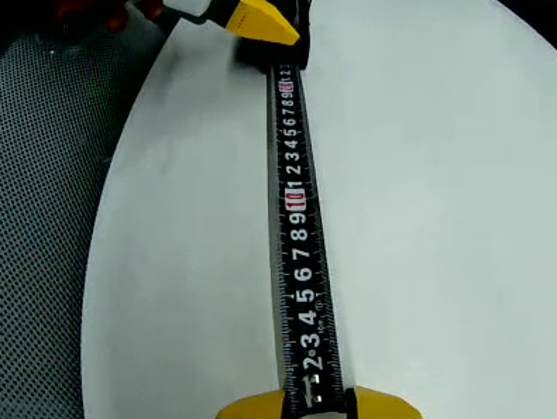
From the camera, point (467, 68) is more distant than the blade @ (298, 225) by 0.06 m.
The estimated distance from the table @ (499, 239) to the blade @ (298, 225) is 0.11 m.
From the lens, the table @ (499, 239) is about 0.13 m away.
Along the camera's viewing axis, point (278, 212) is 0.15 m out.
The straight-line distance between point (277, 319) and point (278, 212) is 0.05 m.
